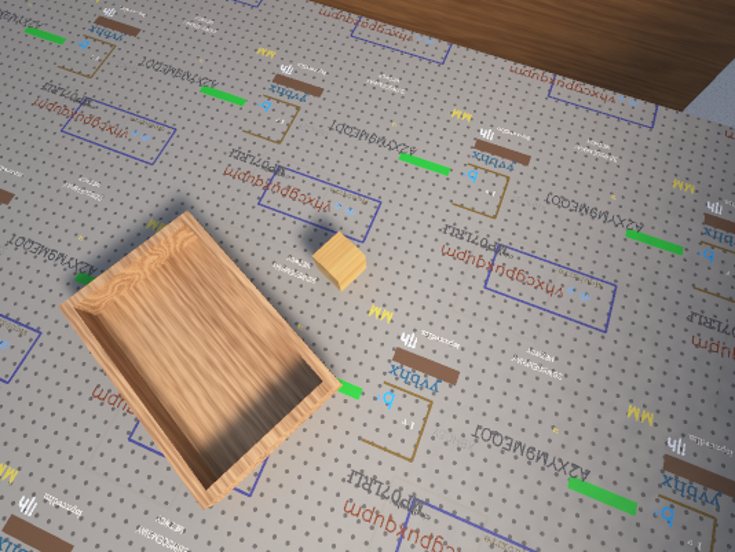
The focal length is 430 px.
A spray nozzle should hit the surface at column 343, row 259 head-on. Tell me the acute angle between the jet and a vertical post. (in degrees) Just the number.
0
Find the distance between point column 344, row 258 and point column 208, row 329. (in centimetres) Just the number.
11.6
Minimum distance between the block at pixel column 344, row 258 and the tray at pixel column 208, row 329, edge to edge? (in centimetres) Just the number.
4.5
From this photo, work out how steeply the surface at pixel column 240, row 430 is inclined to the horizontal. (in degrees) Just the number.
0
